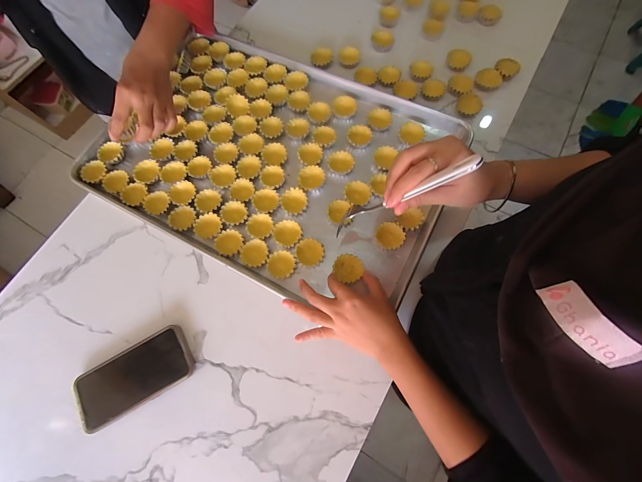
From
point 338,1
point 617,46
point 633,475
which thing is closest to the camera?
point 633,475

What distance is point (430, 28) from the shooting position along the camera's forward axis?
1.804 feet

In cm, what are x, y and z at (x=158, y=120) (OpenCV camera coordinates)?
(-24.9, -18.5, 42.0)

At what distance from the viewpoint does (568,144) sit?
1.214 metres

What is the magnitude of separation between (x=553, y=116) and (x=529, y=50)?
1215mm

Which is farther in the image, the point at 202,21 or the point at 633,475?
the point at 202,21

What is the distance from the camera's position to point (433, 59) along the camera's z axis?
541 millimetres

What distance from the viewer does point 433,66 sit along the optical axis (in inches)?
20.92

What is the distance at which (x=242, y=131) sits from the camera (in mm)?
508

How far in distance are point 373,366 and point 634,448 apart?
289mm

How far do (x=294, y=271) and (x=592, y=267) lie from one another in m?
0.339

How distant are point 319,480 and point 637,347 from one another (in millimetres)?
381

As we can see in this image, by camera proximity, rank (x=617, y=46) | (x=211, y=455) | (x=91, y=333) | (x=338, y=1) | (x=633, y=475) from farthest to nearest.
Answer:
1. (x=617, y=46)
2. (x=338, y=1)
3. (x=91, y=333)
4. (x=211, y=455)
5. (x=633, y=475)

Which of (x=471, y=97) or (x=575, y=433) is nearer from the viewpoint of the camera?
(x=575, y=433)

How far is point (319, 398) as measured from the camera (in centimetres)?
38.0

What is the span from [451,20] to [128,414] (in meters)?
0.880

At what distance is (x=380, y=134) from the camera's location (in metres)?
0.495

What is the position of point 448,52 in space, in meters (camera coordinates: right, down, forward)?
(0.246, -0.364, 0.527)

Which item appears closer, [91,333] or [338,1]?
[91,333]

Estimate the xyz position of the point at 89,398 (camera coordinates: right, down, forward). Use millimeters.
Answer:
(-319, 216, 377)

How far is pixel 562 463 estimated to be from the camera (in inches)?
5.10

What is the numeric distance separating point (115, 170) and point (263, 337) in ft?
1.290

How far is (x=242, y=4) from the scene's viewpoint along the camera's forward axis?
1753mm
